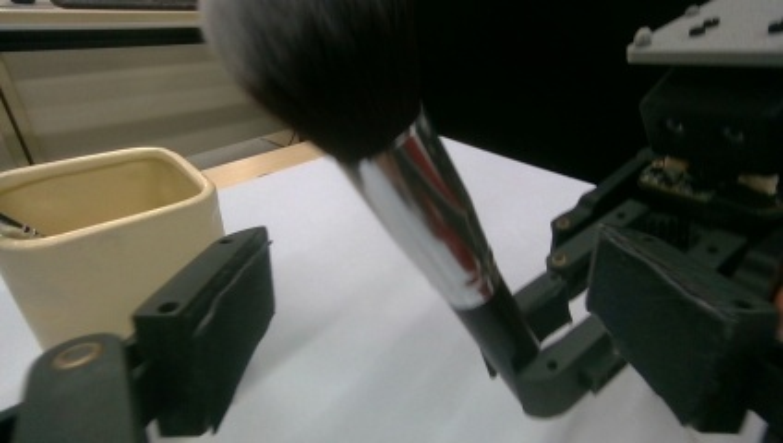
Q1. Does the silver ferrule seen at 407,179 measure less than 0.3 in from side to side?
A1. no

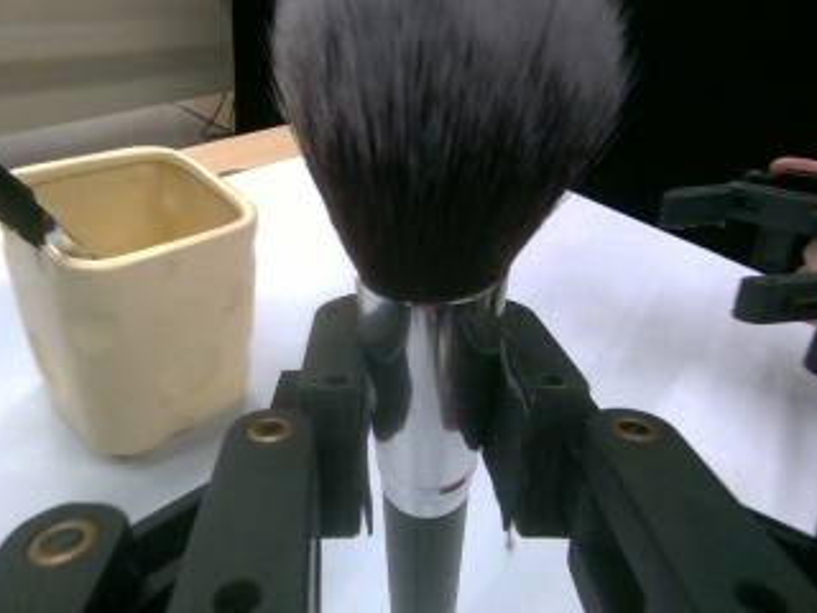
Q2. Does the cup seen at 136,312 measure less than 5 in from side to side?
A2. yes

